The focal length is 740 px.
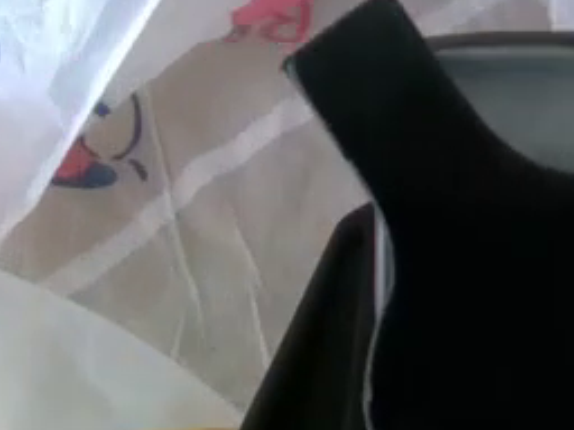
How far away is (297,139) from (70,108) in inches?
2.48

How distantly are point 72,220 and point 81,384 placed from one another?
0.05 m

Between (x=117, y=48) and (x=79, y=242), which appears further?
(x=79, y=242)

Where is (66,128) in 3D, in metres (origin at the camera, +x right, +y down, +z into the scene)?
(-0.052, -0.021, 0.195)

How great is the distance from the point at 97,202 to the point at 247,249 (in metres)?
0.04

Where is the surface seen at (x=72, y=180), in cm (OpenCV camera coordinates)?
(-6.0, -1.0, 23.0)

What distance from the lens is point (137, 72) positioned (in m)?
0.23

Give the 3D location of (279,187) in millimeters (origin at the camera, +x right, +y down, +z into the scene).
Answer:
(-1, -8, 222)

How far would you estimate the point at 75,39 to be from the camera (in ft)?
0.60

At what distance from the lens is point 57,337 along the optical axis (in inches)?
8.19

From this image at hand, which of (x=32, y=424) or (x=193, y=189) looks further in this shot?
(x=193, y=189)

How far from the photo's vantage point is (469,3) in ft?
0.70

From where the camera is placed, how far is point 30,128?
7.77 inches

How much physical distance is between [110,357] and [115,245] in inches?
1.38

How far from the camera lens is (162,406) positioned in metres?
0.21

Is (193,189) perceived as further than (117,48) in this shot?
Yes

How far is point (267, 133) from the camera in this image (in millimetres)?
225

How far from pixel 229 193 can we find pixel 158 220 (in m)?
0.02

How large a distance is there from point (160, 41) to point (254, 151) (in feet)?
0.13

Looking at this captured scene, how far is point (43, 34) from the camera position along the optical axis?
0.605 feet

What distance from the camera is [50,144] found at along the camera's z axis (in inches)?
7.79
